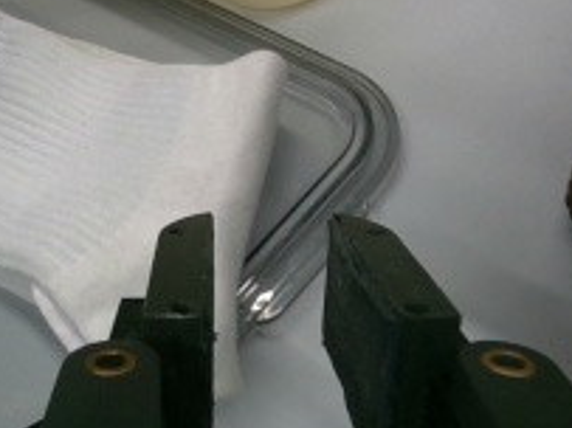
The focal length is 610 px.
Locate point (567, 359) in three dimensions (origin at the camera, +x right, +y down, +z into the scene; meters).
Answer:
(0.060, 0.031, 0.137)

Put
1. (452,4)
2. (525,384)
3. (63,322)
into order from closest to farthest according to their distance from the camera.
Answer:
(525,384) < (63,322) < (452,4)

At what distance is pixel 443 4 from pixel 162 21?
94 millimetres

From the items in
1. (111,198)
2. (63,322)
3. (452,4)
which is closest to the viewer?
(63,322)

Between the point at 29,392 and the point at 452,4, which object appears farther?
the point at 452,4

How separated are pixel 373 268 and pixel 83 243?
0.092 meters

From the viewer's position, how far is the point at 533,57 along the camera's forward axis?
7.25 inches

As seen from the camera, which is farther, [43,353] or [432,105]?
[432,105]

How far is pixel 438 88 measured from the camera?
0.182m

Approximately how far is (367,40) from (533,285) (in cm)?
9.2

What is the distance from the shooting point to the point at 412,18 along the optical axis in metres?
0.199

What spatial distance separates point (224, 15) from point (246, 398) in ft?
0.424

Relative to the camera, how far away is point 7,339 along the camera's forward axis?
153 millimetres

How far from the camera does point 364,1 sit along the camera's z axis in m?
0.206

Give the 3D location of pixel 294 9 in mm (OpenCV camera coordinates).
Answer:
(2, -69, 208)

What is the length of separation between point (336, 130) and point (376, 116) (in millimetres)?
12

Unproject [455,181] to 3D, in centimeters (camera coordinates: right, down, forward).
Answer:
(4.3, -0.8, 16.5)

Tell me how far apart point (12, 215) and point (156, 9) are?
0.096 meters

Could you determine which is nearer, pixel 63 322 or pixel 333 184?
pixel 63 322

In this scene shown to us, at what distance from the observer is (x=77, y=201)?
161 millimetres

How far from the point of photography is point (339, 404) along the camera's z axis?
0.137m

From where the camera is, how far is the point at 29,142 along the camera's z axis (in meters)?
0.174

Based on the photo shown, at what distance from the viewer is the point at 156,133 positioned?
164 mm
